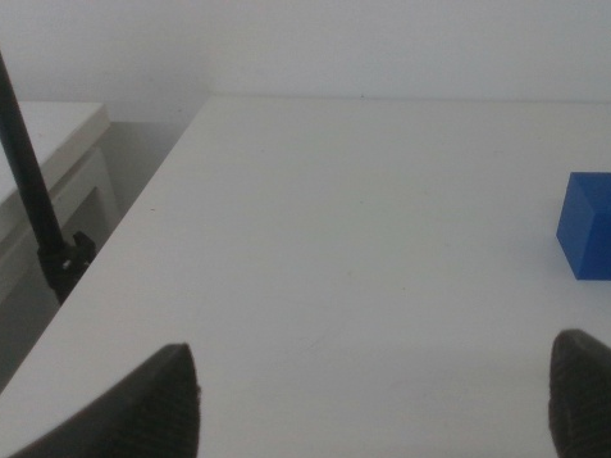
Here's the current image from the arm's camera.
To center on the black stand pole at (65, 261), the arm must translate left.
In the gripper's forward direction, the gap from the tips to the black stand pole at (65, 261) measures 0.324 metres.
